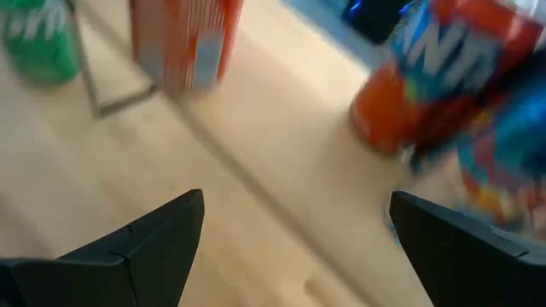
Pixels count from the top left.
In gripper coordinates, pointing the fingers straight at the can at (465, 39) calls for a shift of 8.9 cm to the right and 6.1 cm up.
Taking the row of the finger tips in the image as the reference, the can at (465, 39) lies above it.
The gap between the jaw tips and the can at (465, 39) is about 12.5 cm.
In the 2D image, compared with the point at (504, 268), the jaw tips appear higher.
